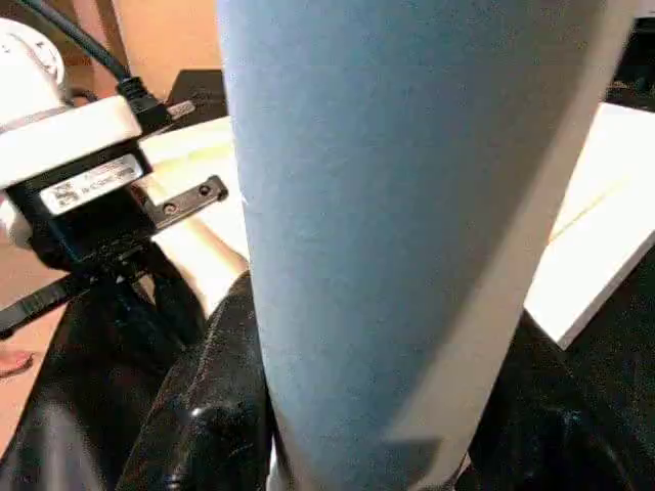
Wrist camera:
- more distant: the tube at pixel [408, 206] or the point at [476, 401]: point at [476, 401]
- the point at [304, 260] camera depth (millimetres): 52
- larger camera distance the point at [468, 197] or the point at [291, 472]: point at [291, 472]
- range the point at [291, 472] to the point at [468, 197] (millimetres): 67
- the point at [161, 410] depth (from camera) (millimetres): 65
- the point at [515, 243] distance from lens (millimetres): 50
